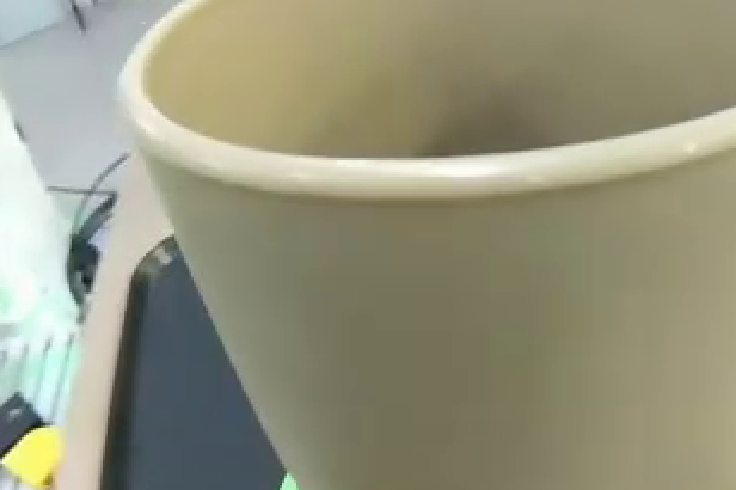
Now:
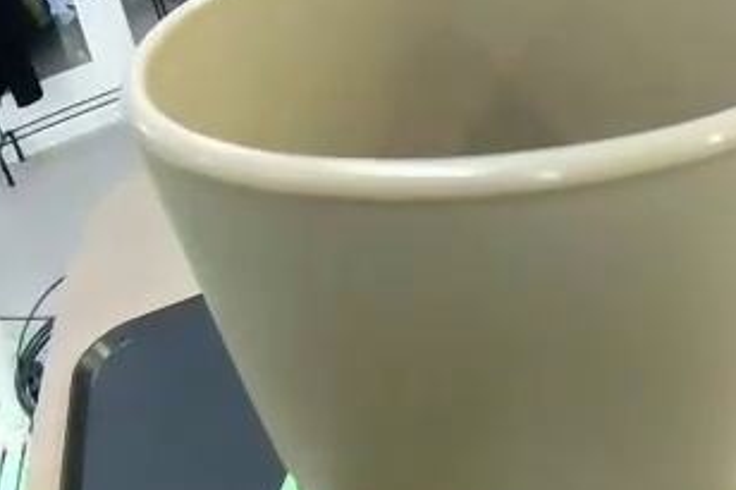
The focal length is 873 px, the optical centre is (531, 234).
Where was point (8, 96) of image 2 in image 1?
out of view
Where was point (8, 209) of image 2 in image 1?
[76, 56]
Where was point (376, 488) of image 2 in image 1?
on the gripper
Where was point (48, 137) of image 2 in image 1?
out of view
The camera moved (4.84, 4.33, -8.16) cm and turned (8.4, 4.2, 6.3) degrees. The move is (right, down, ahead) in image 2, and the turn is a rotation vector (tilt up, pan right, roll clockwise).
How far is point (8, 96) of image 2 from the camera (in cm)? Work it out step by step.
Same point in image 1: out of view, so can't triangulate
Depth by eye ≈ 359.0 cm
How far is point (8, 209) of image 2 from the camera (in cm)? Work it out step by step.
Same point in image 1: (76, 56)
Lens distortion: too large to triangulate
Depth by eye ≈ 340.4 cm
